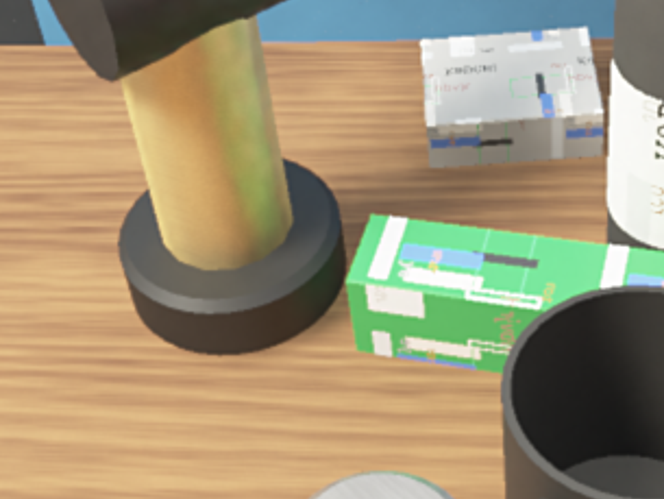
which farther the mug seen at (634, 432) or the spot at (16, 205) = the spot at (16, 205)
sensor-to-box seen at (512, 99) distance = 26.3 inches
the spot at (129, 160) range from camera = 28.0 inches
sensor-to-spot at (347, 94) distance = 28.6 inches
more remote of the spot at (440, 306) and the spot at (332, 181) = the spot at (332, 181)
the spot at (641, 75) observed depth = 20.6 inches
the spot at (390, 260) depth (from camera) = 22.9 inches
